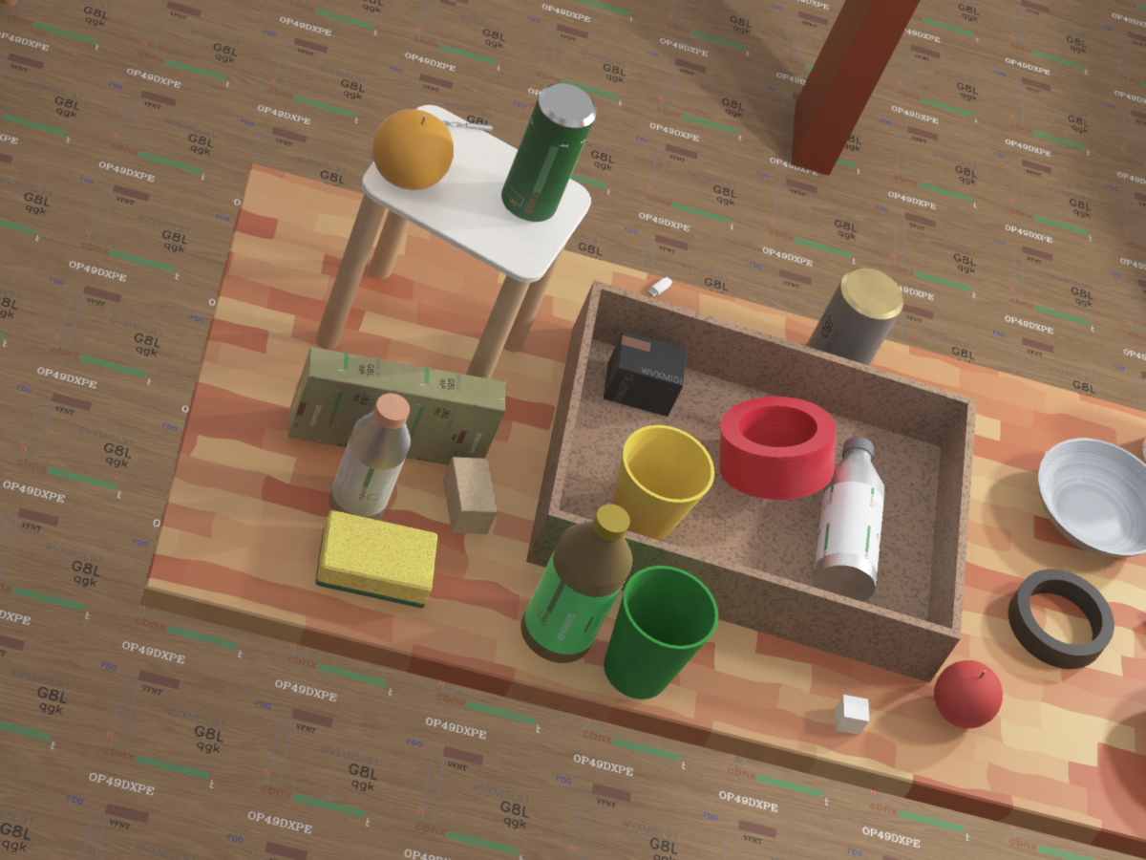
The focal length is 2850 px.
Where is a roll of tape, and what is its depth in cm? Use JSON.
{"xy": [1046, 642], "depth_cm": 272.2}
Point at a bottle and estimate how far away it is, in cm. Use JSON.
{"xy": [851, 525], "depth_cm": 269.4}
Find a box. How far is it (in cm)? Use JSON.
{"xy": [645, 374], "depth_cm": 274.7}
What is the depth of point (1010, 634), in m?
2.748
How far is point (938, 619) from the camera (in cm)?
268.7
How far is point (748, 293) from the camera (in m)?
4.114
